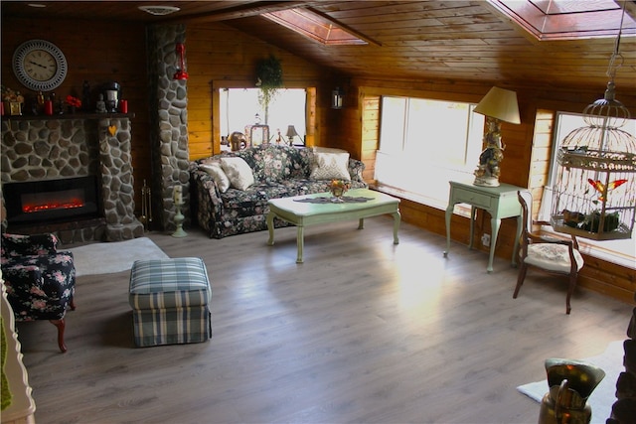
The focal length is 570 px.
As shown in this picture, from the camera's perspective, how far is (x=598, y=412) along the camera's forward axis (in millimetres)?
3400

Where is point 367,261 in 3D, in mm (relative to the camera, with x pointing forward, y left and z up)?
(5945, -510, -515)

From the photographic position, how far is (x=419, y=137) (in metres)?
7.46

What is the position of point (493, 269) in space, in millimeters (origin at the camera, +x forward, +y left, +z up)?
(5789, -1770, -582)

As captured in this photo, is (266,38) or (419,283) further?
(266,38)

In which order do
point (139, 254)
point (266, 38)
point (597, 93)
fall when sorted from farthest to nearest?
point (266, 38), point (139, 254), point (597, 93)

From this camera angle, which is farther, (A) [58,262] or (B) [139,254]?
(B) [139,254]

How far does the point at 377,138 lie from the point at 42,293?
207 inches

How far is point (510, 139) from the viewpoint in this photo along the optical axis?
605cm

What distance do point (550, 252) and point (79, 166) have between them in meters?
4.94

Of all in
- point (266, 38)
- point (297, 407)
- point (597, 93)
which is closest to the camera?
point (297, 407)

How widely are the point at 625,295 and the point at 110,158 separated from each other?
17.5 ft

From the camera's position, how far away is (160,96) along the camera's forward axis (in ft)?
21.4

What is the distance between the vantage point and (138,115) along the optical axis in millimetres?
6820

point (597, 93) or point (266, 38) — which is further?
point (266, 38)

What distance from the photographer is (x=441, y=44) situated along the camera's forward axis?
17.9ft

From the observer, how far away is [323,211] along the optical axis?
5.95m

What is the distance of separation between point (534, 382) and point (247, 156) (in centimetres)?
468

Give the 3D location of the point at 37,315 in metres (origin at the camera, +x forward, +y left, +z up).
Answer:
(3.88, 1.90, -0.70)

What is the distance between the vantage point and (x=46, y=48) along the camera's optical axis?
6.07m

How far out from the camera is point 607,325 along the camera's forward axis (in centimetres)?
461

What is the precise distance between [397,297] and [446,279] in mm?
703

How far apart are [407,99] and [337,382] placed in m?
4.72
